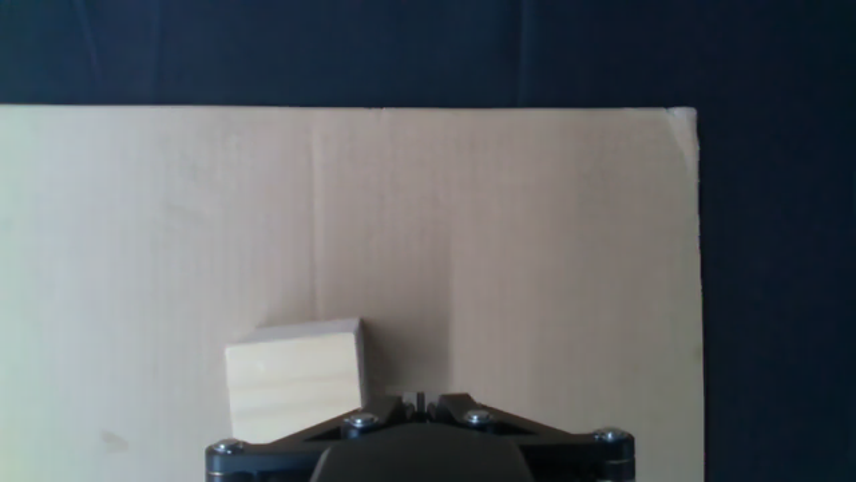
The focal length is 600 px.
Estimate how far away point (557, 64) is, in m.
0.37
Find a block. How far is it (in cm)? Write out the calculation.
Position in the image: (296, 376)
Edge pixels: (229, 388), (362, 375)
Size in the image = √((362 − 229)² + (388 − 375)²) = 134 px
Actual size ≈ 6.7 cm
Depth = focal length × actual size / size in the image = 600 × 6.7 / 134 = 30.0 cm
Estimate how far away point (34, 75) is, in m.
0.36
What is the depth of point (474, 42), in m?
0.37
